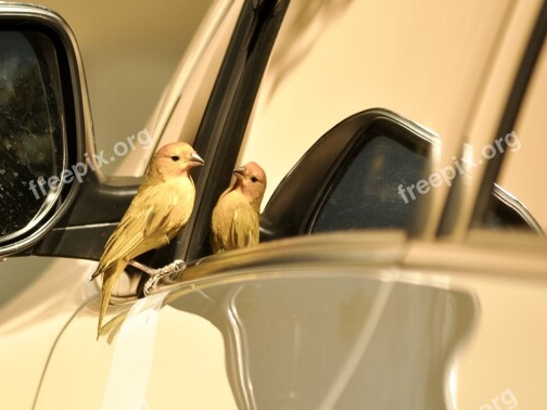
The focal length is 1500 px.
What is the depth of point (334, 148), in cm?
75.2
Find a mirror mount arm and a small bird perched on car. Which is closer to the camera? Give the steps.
Mirror mount arm: at (89, 219), depth ≈ 95.9 cm
Small bird perched on car: at (150, 216), depth ≈ 85.2 cm
Depths: 85.2 < 95.9
Closer: small bird perched on car
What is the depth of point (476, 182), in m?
0.66
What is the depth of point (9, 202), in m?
1.02
